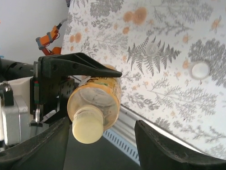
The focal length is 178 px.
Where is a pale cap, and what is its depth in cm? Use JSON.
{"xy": [87, 126], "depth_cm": 16.4}
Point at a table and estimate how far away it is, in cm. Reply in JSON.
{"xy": [161, 18], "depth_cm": 44.6}
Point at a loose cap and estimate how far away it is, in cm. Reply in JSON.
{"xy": [200, 69], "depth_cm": 38.6}
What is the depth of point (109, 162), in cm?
59.3
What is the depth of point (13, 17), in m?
0.665
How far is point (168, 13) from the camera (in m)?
0.432
